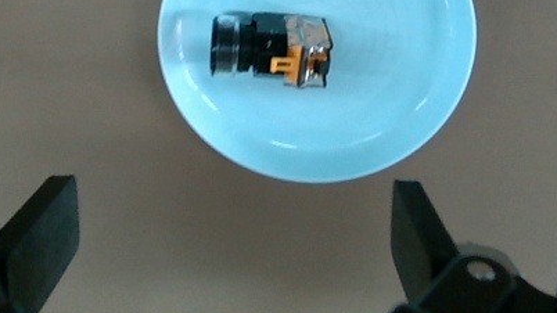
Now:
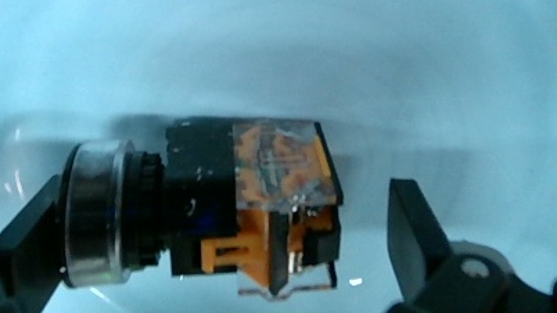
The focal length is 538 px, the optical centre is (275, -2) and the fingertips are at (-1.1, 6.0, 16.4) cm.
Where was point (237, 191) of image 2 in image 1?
[288, 39]
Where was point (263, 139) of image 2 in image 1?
[298, 22]
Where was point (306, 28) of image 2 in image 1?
out of view
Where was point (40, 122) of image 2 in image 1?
[192, 14]
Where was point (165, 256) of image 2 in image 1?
[251, 68]
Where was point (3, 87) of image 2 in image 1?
out of view
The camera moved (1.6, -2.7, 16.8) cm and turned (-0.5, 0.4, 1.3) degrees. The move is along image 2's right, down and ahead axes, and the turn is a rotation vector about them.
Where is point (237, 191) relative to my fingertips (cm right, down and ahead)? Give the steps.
In image 1: (288, 39)
Lens distortion: small
Corrected for the turn = (288, 39) rotated by (0.5, -0.4, -1.3) degrees = (285, 34)
Parallax in y = 34 - 191 = -157 px
Pixels from centre = 34 - (-2) = 36 px
Depth = (focal length * move down - pixels from centre * move ahead) / parallax = (538 * (-2.7) - 36 * 16.8) / (-157) = (-1452.6 - 604.8) / (-157) = -2057.4 / (-157) = 13.1 cm
Right of the camera = (x - centre x) * depth / focal length = (237 - 275) * 13.1 / 538 = -0.9 cm
Down from the camera = (y - centre y) * depth / focal length = (191 - (-2)) * 13.1 / 538 = 4.7 cm
Offset = (right, down, depth) - fingertips = (-0.9, 4.7, 13.1) - (-1.1, 6.0, 16.4) = (0.2, -1.3, -3.3) cm
Between the fingers? maybe
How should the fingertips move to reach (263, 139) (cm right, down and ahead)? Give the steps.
In image 1: (298, 22)
Lens distortion: small
Corrected for the turn = (298, 22) rotated by (0.5, -0.4, -1.3) degrees = (295, 17)
Parallax in y = 17 - 139 = -122 px
Pixels from centre = 17 - (-2) = 19 px
Depth = (focal length * move down - pixels from centre * move ahead) / parallax = (538 * (-2.7) - 19 * 16.8) / (-122) = (-1452.6 - 319.2) / (-122) = -1771.8 / (-122) = 14.5 cm
Right of the camera = (x - centre x) * depth / focal length = (263 - 275) * 14.5 / 538 = -0.3 cm
Down from the camera = (y - centre y) * depth / focal length = (139 - (-2)) * 14.5 / 538 = 3.8 cm
Offset = (right, down, depth) - fingertips = (-0.3, 3.8, 14.5) - (-1.1, 6.0, 16.4) = (0.8, -2.2, -1.9) cm
Between the fingers? no
